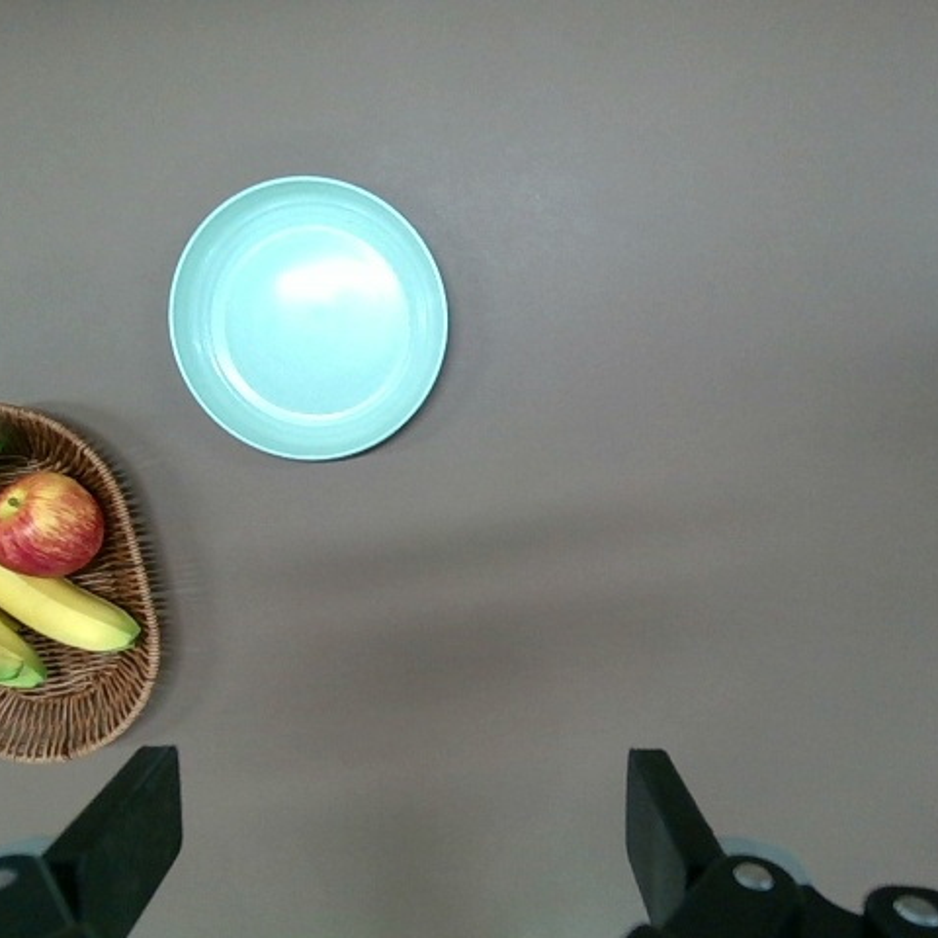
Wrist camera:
**Suppose the apple gets the label 'smaller item' and the plate near column 305, row 294 gets 'larger item'. Is that labeling mistaken?**
no

**Gust hitting the apple on its outward-facing side: would it move right or left in the photo?**
right

**Held at the same distance in front of a wrist camera, which would block more of the view, the plate near column 305, row 294 or the apple?**
the plate

**Would tapping the wicker basket near column 92, row 694 from the left move it closer to the middle of the image?**
yes

**Mirror this picture across its vertical midline: is the apple now right or left of centre?**
right

